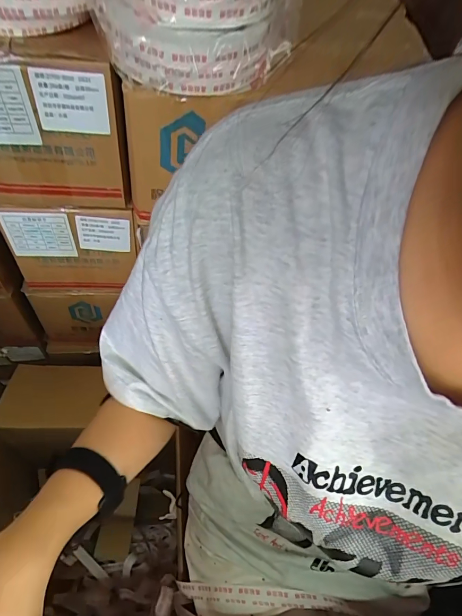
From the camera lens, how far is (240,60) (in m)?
0.440

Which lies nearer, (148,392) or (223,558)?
(148,392)

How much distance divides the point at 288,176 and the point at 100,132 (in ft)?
1.314

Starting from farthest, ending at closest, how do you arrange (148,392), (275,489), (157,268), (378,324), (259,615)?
1. (259,615)
2. (148,392)
3. (275,489)
4. (157,268)
5. (378,324)

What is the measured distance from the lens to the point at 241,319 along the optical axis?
205 mm

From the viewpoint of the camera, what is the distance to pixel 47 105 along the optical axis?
0.469 meters

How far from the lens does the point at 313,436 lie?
225 millimetres

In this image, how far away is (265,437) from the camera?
0.249 m

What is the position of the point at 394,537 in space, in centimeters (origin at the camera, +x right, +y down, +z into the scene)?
(11.7, 16.4, 23.7)

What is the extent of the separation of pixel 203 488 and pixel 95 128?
18.37 inches

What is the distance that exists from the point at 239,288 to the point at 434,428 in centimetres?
14.4

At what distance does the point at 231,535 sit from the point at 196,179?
0.400 metres

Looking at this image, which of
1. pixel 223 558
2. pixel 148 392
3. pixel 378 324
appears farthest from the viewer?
pixel 223 558

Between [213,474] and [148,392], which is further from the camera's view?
[213,474]

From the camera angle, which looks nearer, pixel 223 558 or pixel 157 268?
pixel 157 268

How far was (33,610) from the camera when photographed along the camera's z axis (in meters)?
0.166

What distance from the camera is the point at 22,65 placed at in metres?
0.442

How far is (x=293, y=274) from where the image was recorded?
19.0 centimetres

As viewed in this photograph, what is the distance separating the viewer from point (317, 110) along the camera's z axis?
18.2cm

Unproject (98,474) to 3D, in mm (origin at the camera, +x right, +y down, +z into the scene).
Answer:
(-105, 133, 259)

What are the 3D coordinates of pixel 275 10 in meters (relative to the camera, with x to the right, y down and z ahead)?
(0.041, -0.287, 0.463)

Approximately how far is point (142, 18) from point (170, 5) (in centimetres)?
3.2

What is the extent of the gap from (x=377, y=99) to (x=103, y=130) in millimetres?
408
